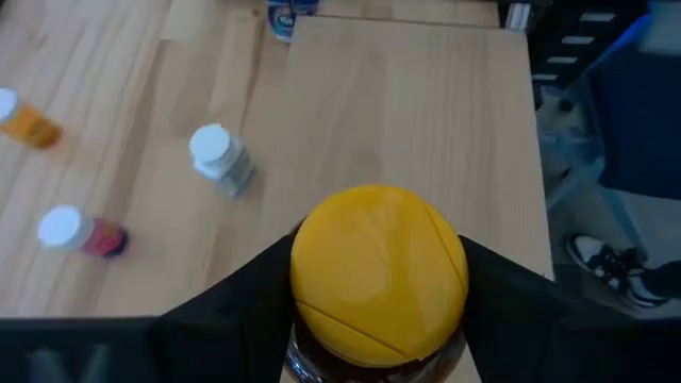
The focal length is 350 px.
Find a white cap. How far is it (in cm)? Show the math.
Location: (67, 227)
Opposite edges: (65, 205), (65, 249)
Span in pixels = 249 - 205 = 44 px
True span ~ 4.0 cm
Depth = focal length * true span / span in pixels = 350 * 4.0 / 44 = 31.8 cm
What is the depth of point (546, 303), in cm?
6.4
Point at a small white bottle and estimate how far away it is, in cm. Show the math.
Location: (223, 164)
Opposite edges: (207, 177), (237, 137)
Span in pixels = sqrt((237 - 207)**2 + (177 - 137)**2) = 50 px
True span ~ 5.2 cm
Depth = focal length * true span / span in pixels = 350 * 5.2 / 50 = 36.4 cm
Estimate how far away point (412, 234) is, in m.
0.093
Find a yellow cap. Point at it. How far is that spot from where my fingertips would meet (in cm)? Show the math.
Where the fingertips would meet: pixel (374, 254), depth ~ 11.0 cm
Yellow cap: pixel (379, 271), depth ~ 8.9 cm
Forward = object depth - fingertip depth = 8.9 - 11.0 = -2.1 cm
Right of the fingertips ~ -0.1 cm
Down from the fingertips ~ 0.1 cm
Total distance = sqrt(forward**2 + right**2 + down**2) = sqrt((-2.1)**2 + (-0.1)**2 + 0.1**2) = 2.1 cm
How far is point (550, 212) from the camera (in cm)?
121.7
